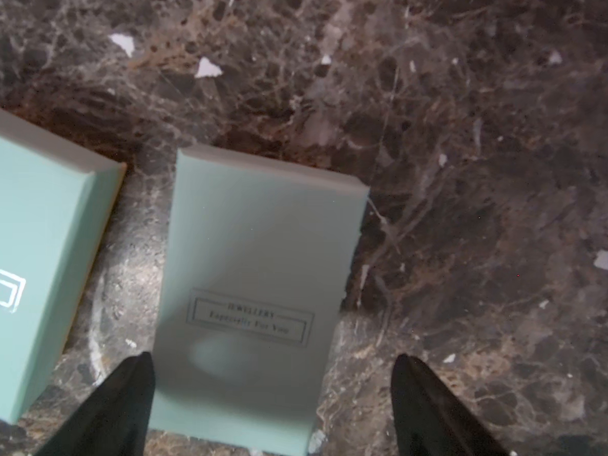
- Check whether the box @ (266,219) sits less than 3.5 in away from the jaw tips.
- yes
